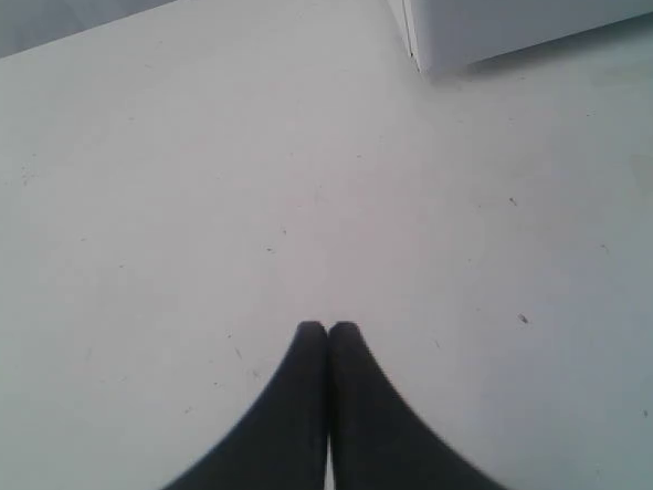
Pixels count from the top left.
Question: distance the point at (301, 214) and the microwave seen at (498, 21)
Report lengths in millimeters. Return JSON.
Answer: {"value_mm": 197}

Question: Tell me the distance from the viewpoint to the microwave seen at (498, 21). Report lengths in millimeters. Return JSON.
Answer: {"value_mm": 383}

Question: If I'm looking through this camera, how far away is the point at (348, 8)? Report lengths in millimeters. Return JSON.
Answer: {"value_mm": 549}

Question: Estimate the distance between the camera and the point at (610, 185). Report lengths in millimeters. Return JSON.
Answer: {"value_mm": 320}

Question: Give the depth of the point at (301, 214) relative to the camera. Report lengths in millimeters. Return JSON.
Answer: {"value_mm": 367}

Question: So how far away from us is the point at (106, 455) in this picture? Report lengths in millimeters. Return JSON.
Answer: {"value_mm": 272}

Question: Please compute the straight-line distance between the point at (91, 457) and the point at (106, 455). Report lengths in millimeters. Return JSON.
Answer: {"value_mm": 9}

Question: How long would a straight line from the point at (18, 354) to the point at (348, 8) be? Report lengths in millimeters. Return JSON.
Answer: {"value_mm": 430}

